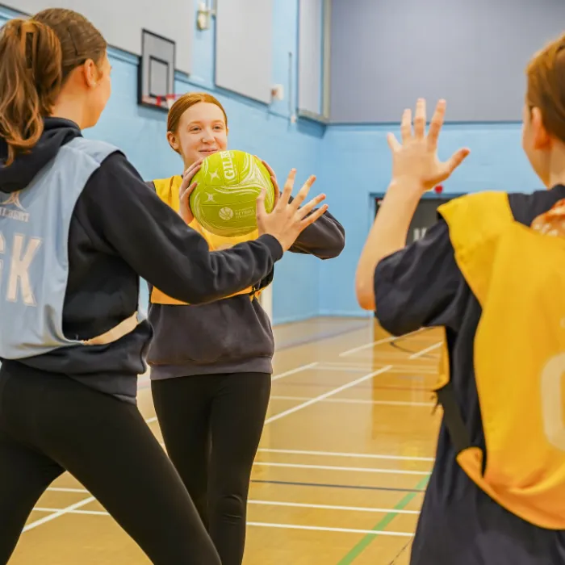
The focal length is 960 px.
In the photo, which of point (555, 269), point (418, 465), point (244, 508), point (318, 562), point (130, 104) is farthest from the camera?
point (130, 104)

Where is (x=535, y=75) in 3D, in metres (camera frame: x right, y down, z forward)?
(0.39, -0.32, 1.49)

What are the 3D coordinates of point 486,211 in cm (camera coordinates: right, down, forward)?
(32, -11, 149)

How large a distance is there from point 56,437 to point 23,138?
64cm

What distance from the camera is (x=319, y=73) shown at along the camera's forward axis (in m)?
15.7

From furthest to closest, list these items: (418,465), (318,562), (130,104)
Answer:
(130,104) > (418,465) > (318,562)

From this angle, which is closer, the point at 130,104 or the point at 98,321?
the point at 98,321

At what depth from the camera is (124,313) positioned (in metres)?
2.08

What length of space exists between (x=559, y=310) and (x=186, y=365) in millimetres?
1680

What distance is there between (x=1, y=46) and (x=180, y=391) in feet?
4.13

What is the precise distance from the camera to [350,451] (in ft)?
19.3

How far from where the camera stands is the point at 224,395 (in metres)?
2.92

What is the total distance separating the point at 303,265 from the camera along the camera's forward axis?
1512 cm

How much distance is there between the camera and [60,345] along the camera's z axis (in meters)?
2.02

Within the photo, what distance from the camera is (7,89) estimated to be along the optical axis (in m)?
2.04

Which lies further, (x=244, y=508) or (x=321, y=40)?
(x=321, y=40)

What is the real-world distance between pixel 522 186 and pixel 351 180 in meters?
2.76

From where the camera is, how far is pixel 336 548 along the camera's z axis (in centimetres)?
401

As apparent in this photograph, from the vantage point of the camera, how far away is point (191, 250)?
2.07 metres

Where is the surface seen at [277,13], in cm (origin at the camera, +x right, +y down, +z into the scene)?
(-8, -396, 1412)

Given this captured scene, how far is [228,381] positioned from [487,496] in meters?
1.50

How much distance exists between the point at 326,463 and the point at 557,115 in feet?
14.1

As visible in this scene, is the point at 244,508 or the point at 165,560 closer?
the point at 165,560
